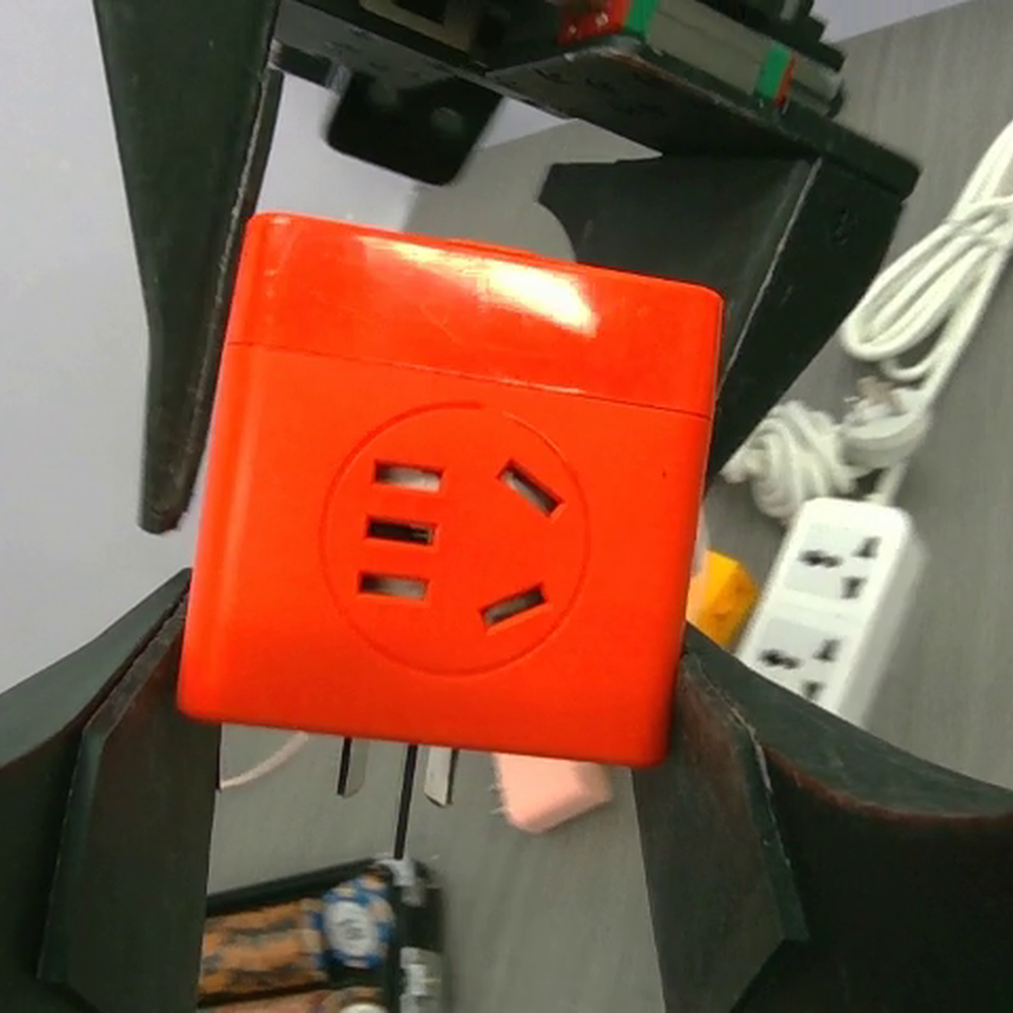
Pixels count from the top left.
1. Pulled directly away from the camera, would the red plug at <456, 463> lead the way ahead of the white power strip at <817, 644>?
no
2. Does moving the red plug at <456, 463> a short way to the left in the image take it farther from the white power strip at <817, 644>?
yes
3. If sunlight bounced off a mirror at the white power strip at <817, 644> and landed on the red plug at <456, 463>, which way in the frame would the reflected light travel, left or right?
left
